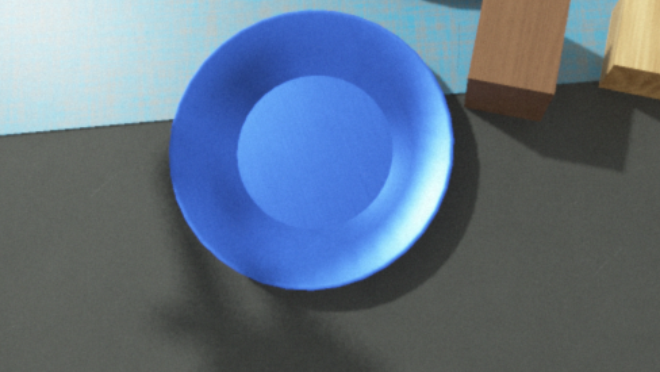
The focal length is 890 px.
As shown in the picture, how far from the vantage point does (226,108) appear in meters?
0.577

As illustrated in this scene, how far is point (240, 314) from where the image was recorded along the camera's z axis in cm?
56.8

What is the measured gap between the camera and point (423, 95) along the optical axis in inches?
21.82

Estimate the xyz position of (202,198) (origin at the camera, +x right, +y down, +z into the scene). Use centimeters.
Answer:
(-7.9, 0.7, 56.3)

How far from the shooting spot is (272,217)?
56.9cm

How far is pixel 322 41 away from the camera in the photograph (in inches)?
22.51

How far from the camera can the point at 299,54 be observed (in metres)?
0.577

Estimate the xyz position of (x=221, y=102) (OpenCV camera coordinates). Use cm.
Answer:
(-6.9, -5.4, 57.5)

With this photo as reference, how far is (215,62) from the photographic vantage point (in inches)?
22.44

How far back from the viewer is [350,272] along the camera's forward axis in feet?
1.773
